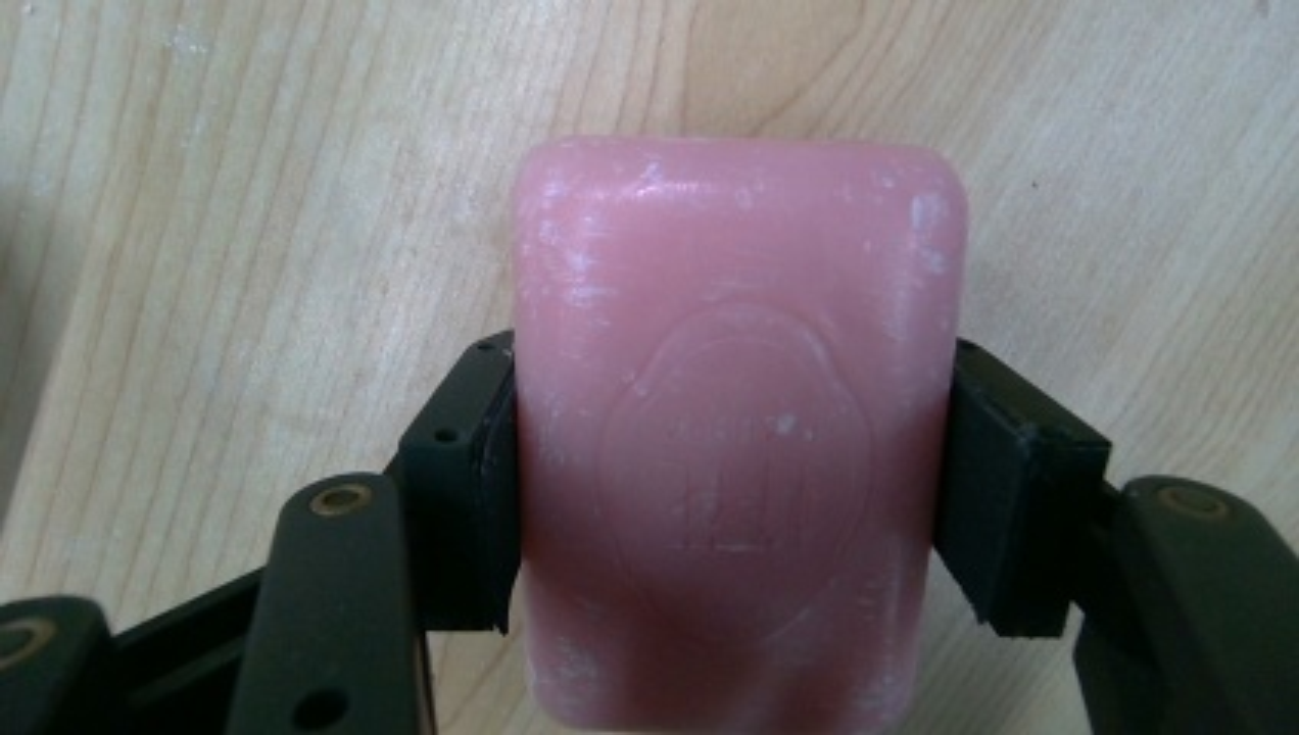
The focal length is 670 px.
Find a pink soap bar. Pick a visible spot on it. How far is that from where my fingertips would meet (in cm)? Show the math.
Where the fingertips would meet: at (709, 379), depth ≈ 11.2 cm
Pink soap bar: at (736, 267), depth ≈ 7.0 cm
Ahead = object depth - fingertip depth = 7.0 - 11.2 = -4.2 cm
Right of the fingertips ≈ -0.1 cm
Down from the fingertips ≈ -1.2 cm
Distance = √(ahead² + right² + down²) = √((-4.2)² + (-0.1)² + (-1.2)²) = 4.4 cm
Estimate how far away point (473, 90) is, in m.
0.100
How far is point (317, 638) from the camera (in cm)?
5.3
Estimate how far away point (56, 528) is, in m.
0.118
